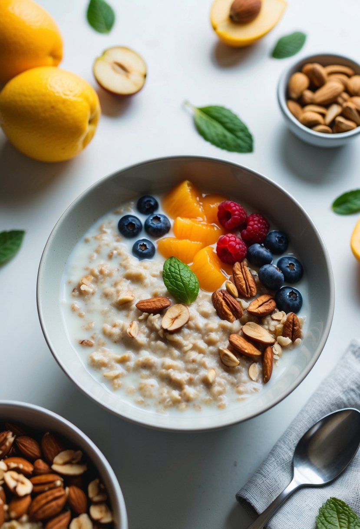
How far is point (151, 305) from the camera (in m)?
0.46
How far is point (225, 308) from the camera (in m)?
0.46
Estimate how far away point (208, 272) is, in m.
0.47
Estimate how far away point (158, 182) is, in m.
0.47
